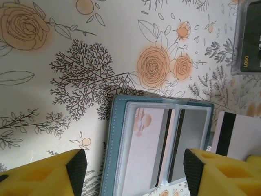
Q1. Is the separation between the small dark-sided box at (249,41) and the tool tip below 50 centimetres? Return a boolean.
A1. True

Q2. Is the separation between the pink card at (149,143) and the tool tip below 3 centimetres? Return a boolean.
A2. False

